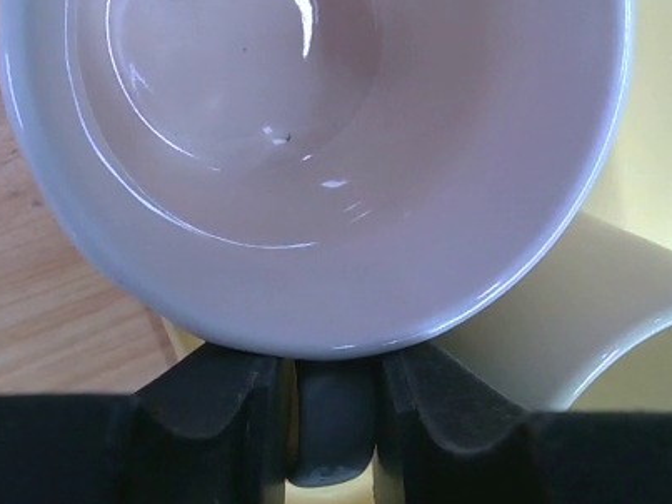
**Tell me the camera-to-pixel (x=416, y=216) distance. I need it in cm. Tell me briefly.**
12.4 centimeters.

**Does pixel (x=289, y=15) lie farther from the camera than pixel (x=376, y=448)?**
yep

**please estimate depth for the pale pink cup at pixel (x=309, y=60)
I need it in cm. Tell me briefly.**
15.4 centimeters or so.

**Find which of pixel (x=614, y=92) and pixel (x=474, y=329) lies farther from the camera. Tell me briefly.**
Pixel (x=474, y=329) is more distant.

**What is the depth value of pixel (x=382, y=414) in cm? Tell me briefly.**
I'd estimate 9.4 centimeters.

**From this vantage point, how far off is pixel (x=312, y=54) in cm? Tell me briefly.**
About 15.3 centimeters.

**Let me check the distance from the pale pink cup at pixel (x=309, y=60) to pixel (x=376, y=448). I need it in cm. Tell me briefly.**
Roughly 9.1 centimeters in a straight line.

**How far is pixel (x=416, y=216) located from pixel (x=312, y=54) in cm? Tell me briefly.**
About 5.4 centimeters, straight-line.

